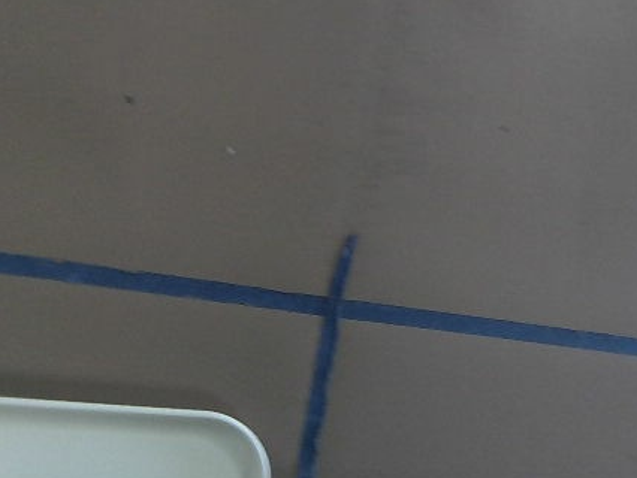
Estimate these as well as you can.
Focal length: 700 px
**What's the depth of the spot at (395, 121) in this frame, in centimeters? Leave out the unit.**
36.8

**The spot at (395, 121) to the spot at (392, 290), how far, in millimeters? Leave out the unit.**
90

